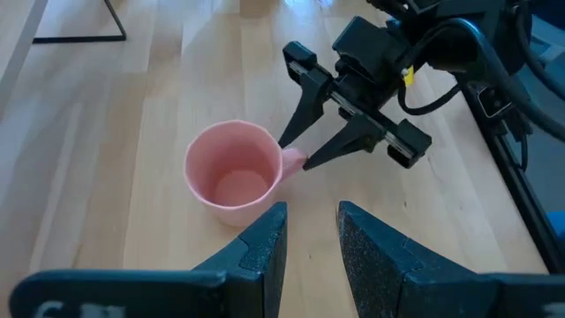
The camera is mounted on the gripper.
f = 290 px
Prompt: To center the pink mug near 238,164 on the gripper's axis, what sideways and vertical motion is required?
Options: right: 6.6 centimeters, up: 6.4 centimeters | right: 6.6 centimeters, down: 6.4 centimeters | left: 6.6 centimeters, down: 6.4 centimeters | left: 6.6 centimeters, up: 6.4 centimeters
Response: left: 6.6 centimeters, down: 6.4 centimeters

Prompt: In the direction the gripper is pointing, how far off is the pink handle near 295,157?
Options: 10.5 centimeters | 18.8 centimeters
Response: 18.8 centimeters

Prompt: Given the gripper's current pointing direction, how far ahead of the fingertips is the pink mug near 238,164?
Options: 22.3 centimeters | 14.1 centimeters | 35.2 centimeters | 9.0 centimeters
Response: 22.3 centimeters

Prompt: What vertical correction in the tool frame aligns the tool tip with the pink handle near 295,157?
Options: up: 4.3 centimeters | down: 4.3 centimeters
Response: down: 4.3 centimeters

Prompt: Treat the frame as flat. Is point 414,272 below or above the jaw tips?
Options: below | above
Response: below

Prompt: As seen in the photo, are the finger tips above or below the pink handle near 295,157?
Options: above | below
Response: below

